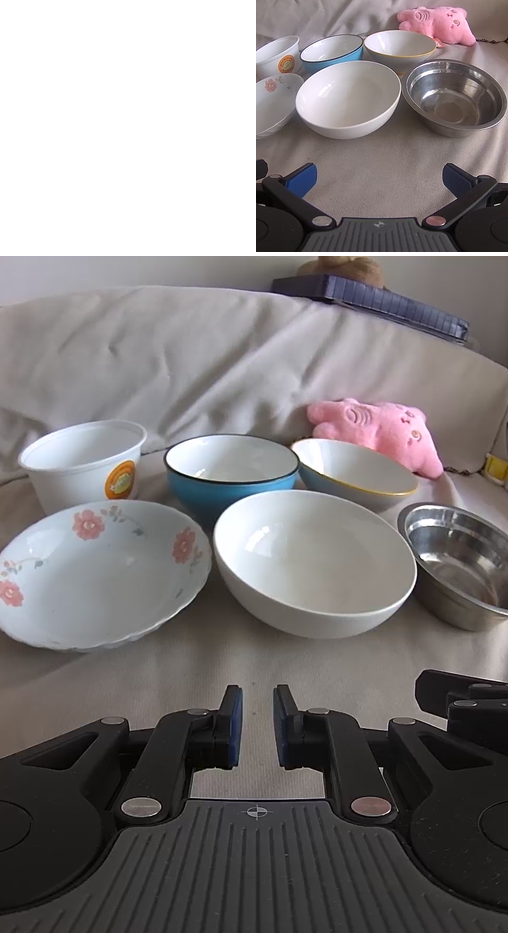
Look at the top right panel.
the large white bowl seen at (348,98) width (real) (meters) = 0.154
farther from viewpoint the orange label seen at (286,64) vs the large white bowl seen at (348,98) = orange label
